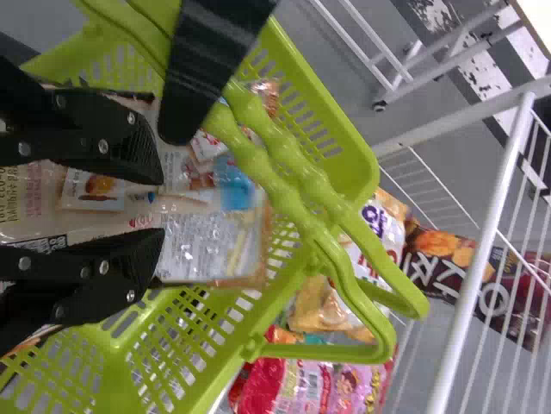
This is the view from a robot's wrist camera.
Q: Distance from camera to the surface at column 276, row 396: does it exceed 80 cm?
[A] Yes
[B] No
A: B
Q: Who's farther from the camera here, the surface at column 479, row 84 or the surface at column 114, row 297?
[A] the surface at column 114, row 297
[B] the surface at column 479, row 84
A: B
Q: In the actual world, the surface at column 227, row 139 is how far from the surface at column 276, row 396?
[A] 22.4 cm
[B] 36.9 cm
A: B
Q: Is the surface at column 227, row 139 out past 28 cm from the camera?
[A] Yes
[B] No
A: B
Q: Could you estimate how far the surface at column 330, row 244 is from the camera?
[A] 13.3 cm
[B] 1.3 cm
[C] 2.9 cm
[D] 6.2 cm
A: A
